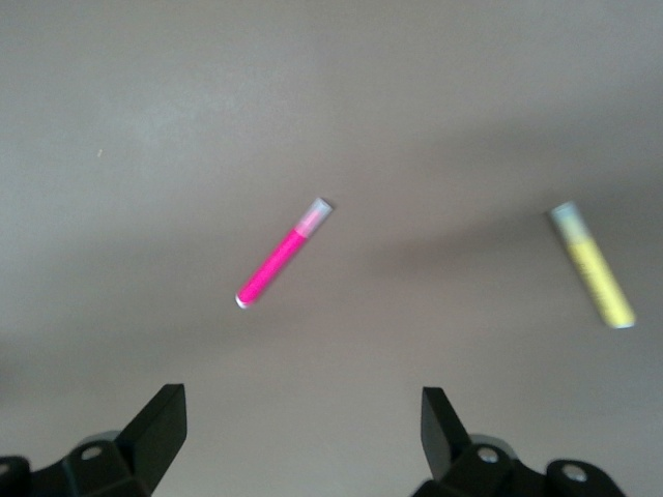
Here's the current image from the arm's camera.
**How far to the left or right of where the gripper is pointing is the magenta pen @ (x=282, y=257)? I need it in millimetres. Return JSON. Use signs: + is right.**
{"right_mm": -36}

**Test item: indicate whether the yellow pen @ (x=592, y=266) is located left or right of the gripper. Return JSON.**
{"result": "right"}

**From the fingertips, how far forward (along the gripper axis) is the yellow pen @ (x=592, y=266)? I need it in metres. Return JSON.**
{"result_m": 0.195}

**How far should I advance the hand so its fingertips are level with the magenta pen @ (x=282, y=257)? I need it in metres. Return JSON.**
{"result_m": 0.219}

